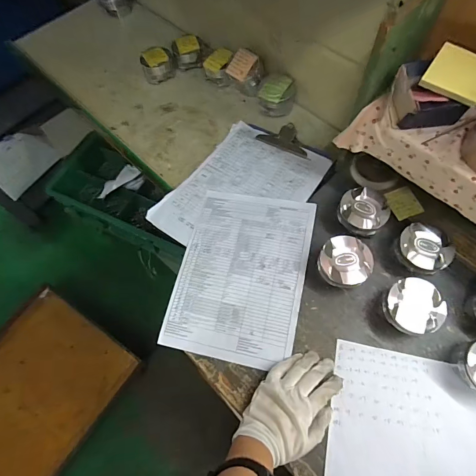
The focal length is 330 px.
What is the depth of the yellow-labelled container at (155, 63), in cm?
78.3
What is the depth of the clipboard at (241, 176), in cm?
63.8
